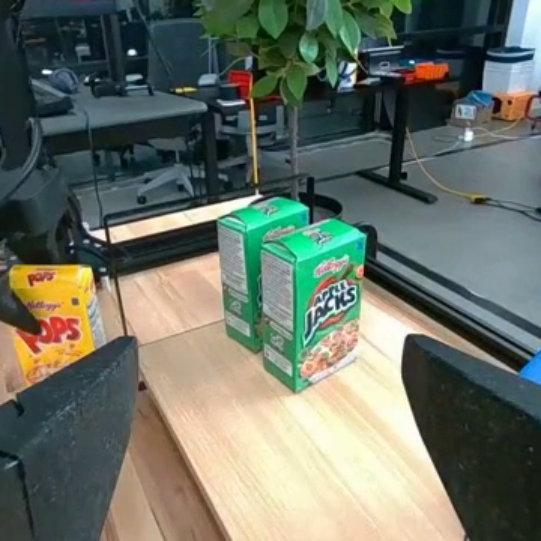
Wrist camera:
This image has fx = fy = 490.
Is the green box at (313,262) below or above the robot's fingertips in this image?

above

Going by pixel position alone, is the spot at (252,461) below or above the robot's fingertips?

below

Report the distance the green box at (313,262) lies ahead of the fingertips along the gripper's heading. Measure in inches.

9.3 in

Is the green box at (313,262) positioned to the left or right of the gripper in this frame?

right

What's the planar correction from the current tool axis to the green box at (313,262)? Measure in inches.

1.8 in right and 2.4 in down

